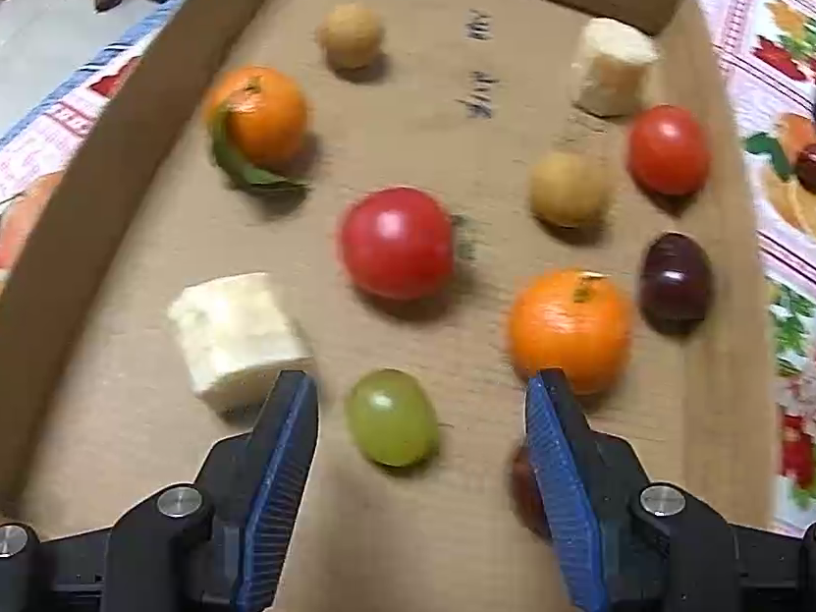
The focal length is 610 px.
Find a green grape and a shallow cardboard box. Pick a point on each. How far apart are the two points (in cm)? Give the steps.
Green grape: at (392, 419), depth ≈ 14.8 cm
Shallow cardboard box: at (413, 584), depth ≈ 13.9 cm
Gap in the image plane ≈ 4.5 cm
Depth gap = 14.8 − 13.9 = 0.9 cm
Distance = √(gap in the image plane² + depth gap²) = √(4.5² + 0.9²) = 4.6 cm
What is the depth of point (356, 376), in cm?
16.9
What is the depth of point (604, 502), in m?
0.078
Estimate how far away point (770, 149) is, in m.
0.264
